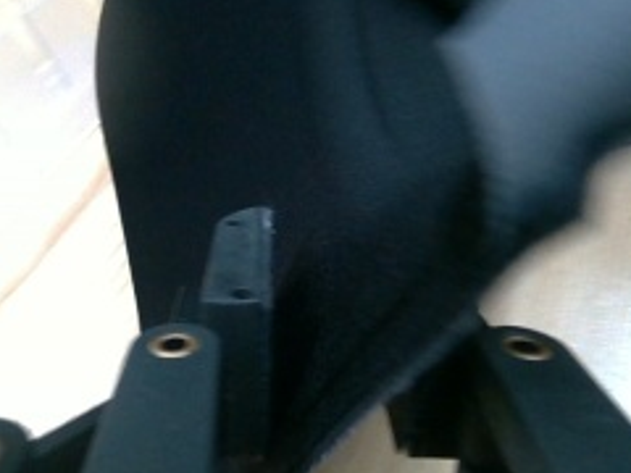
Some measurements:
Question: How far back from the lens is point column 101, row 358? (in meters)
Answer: 0.236 meters

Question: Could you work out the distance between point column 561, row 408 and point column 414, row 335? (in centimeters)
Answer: 1.8 centimeters

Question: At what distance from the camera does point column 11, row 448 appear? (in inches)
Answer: 2.3 inches

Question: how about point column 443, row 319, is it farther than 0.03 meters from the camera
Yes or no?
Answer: yes

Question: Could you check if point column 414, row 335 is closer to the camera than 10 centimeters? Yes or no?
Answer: yes

